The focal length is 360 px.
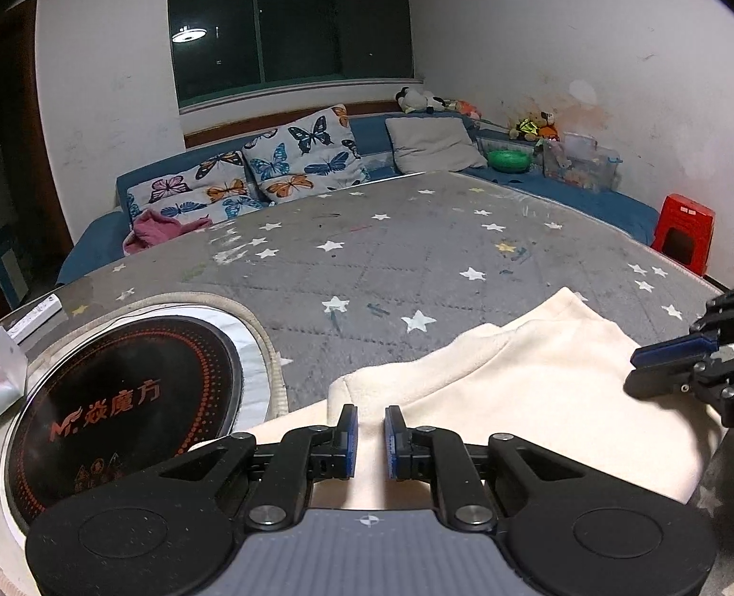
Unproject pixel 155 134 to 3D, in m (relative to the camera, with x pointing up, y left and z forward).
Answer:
(0.873, 1.093, 1.453)

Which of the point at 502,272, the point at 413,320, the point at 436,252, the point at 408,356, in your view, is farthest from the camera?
the point at 436,252

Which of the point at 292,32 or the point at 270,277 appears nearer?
the point at 270,277

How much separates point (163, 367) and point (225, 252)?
0.192 m

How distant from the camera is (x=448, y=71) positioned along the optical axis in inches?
93.93

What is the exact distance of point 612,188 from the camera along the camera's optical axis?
5.306 ft

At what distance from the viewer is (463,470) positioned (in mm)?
75

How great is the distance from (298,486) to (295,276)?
0.887ft

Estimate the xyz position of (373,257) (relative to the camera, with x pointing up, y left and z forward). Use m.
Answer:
(0.040, -0.006, 0.344)

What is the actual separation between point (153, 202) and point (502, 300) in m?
1.628

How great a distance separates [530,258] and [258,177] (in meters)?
1.585

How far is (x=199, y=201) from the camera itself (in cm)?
145.6

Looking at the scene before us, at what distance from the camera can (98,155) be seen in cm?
131.0

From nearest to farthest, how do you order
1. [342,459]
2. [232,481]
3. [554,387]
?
1. [232,481]
2. [342,459]
3. [554,387]

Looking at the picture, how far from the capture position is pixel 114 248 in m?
1.038

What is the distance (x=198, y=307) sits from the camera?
11.81 inches

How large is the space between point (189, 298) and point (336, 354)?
0.583ft

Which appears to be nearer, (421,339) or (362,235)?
(421,339)

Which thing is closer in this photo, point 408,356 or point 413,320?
point 408,356

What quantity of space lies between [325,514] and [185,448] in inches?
6.18

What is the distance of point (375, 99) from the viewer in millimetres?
2423

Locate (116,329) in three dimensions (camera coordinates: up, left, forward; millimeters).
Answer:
(-25, 246, 282)

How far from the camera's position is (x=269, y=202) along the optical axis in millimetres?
1638
